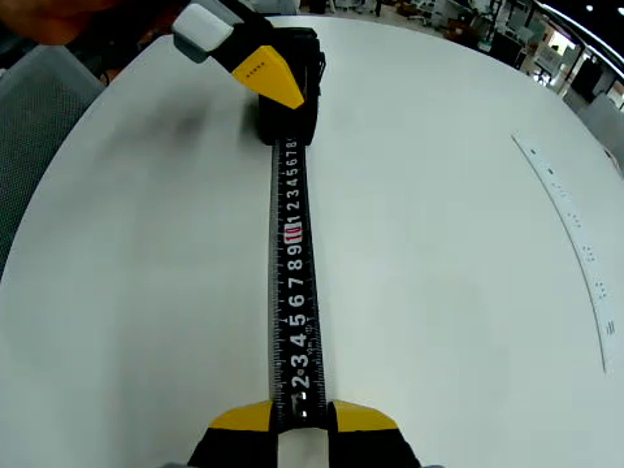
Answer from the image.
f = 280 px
Q1. how wide the tape measure at x=299, y=401 is? Answer in inches. Number only.
A1. 0.9

